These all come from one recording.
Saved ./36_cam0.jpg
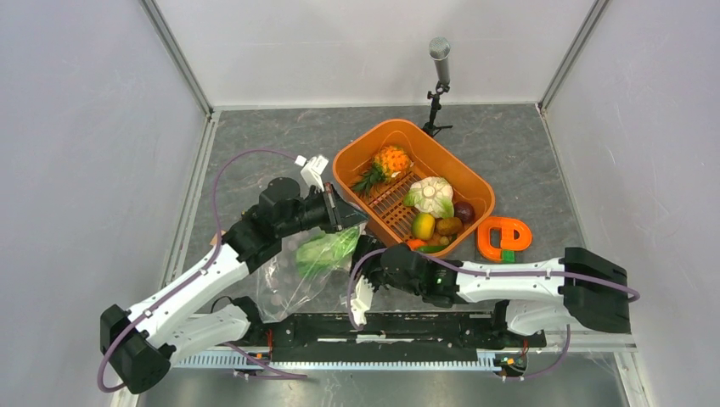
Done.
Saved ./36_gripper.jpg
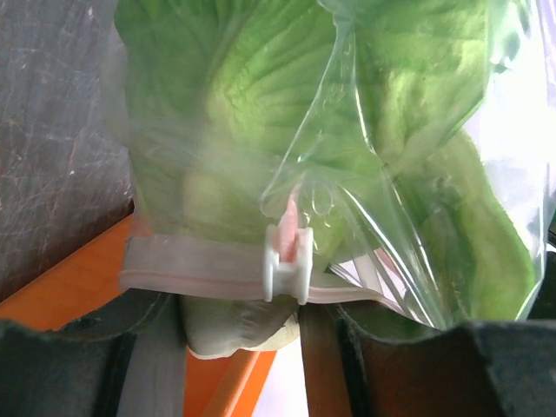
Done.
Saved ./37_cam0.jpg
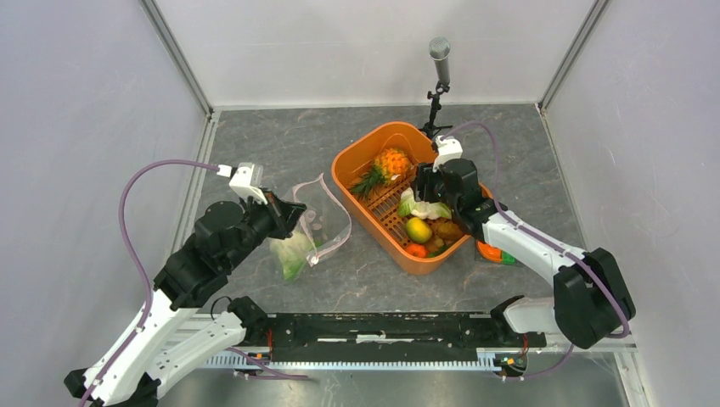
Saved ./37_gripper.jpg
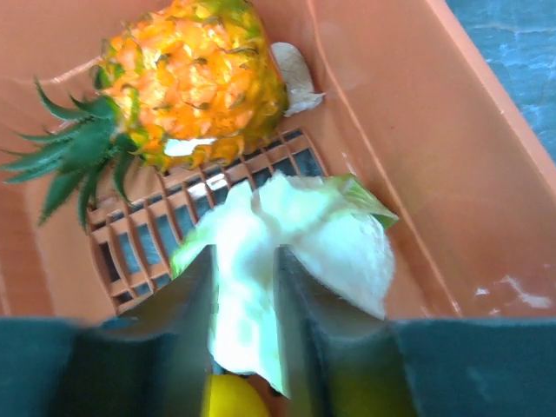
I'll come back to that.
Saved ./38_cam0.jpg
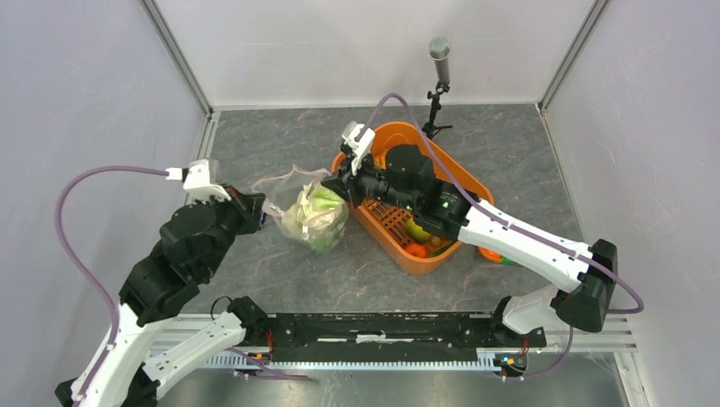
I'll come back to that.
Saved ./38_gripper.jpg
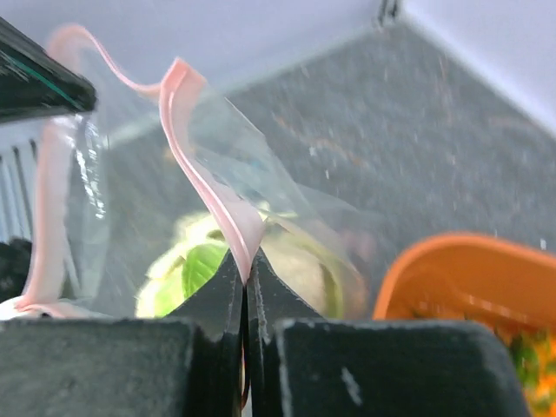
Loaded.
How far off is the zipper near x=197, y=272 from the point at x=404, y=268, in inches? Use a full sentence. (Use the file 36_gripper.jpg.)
As the crow flies, the point at x=404, y=268 to the zipper near x=197, y=272 is 2.1 inches.
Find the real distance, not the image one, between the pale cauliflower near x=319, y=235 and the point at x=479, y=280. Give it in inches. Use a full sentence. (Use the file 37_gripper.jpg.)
As the crow flies, the pale cauliflower near x=319, y=235 to the point at x=479, y=280 is 2.9 inches.
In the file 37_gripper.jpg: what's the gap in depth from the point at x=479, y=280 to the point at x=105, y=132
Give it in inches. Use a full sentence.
The camera's distance to the point at x=105, y=132 is greater than its distance to the point at x=479, y=280 by 2.1 inches.
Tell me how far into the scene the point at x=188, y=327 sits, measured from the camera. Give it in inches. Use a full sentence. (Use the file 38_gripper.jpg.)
Judging by eye, the point at x=188, y=327 is 1.4 inches from the camera.
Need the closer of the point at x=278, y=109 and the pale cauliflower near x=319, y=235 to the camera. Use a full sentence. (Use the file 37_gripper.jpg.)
Of the point at x=278, y=109 and the pale cauliflower near x=319, y=235, the lower depth value goes to the pale cauliflower near x=319, y=235.
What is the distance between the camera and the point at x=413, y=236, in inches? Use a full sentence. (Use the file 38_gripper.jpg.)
Seen from the camera, the point at x=413, y=236 lies at a depth of 19.9 inches.
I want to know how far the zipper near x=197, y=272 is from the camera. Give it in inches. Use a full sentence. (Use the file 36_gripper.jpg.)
Relative to the camera, the zipper near x=197, y=272 sits at a depth of 3.7 inches.
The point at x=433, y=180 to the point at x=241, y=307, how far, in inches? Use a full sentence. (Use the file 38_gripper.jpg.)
The distance from the point at x=433, y=180 to the point at x=241, y=307 is 20.4 inches.
